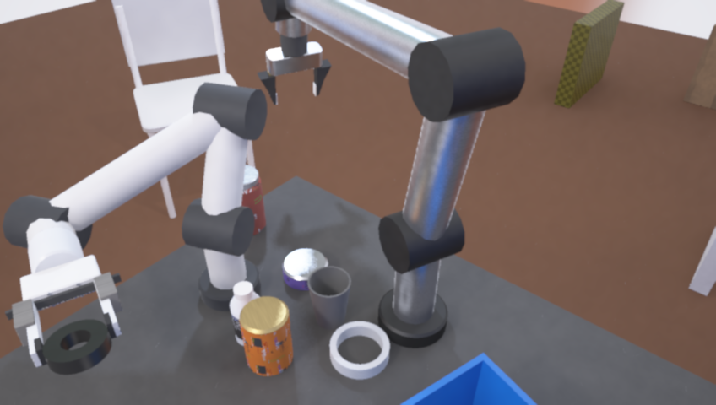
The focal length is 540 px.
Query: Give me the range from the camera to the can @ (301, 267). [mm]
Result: 995
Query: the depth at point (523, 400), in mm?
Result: 686
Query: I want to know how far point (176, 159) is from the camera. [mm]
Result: 842
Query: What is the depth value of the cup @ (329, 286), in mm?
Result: 934
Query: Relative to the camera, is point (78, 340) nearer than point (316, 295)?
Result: Yes
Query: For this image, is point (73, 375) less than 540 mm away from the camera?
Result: No
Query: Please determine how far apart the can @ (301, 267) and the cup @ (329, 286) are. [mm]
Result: 86
